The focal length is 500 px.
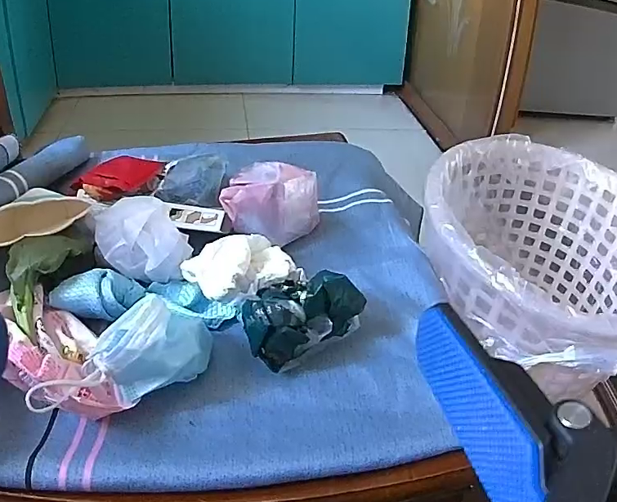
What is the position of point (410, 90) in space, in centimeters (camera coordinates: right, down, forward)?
(38.8, -56.8, 175.3)

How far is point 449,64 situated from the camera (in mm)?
1443

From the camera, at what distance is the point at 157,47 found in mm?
1540

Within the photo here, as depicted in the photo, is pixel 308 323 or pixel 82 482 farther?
pixel 308 323

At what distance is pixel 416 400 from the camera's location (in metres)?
0.31

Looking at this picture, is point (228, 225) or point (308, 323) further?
point (228, 225)

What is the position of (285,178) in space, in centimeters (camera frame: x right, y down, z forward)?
(-1.8, -5.8, 40.5)

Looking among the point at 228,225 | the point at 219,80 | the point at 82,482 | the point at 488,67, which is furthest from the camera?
the point at 219,80

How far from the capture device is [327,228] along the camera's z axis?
0.45 meters

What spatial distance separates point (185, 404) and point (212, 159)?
231 mm

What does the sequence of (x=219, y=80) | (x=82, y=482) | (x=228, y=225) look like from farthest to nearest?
(x=219, y=80), (x=228, y=225), (x=82, y=482)

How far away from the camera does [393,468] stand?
0.29 metres

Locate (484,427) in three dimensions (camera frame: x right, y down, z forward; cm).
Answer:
(3.5, 3.4, 8.9)

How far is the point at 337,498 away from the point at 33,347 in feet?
0.64

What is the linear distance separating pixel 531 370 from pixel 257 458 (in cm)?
22.0

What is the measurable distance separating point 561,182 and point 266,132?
3.668 ft

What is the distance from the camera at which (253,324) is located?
30.4 cm

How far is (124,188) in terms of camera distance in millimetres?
407

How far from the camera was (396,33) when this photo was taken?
5.476 feet

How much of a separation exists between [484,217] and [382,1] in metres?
1.33

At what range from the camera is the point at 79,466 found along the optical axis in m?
0.25

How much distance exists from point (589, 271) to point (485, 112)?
85.0 cm
